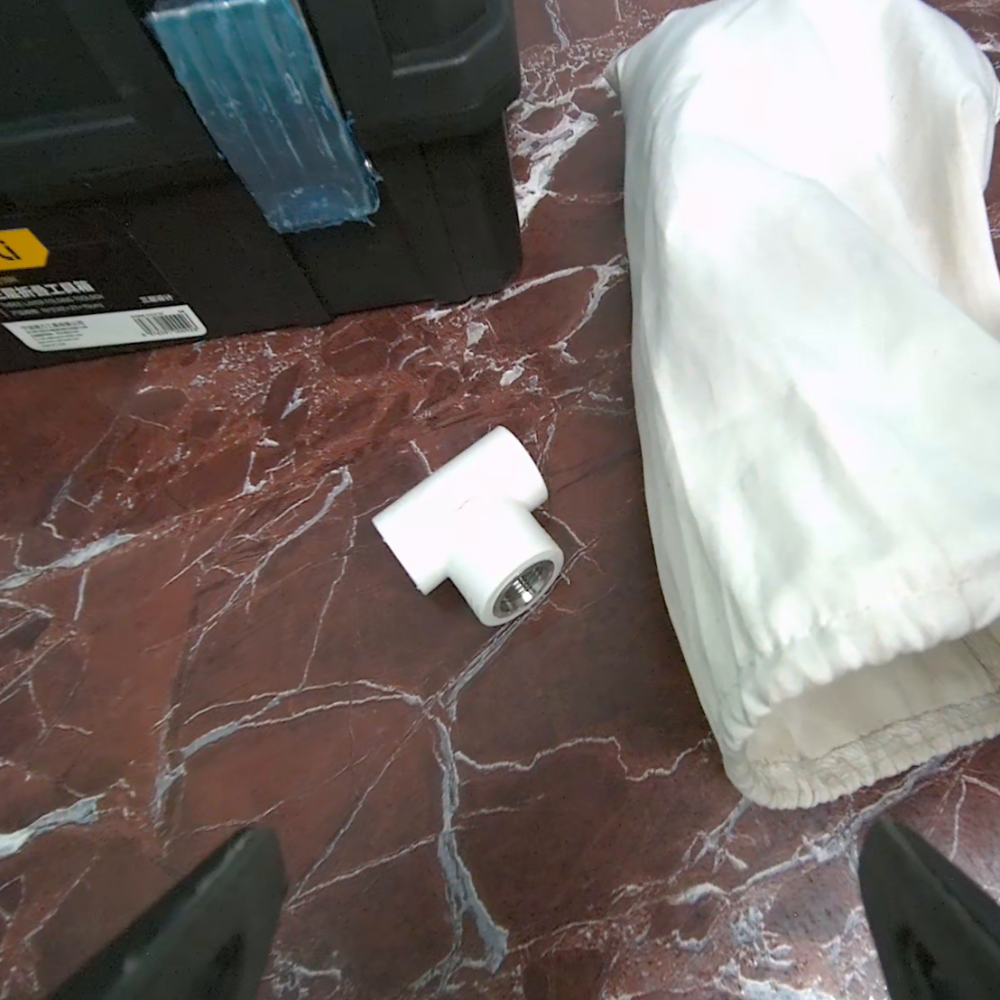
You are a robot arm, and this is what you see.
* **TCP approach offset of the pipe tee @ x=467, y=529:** 5.1 inches
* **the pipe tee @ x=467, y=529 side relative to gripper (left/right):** left
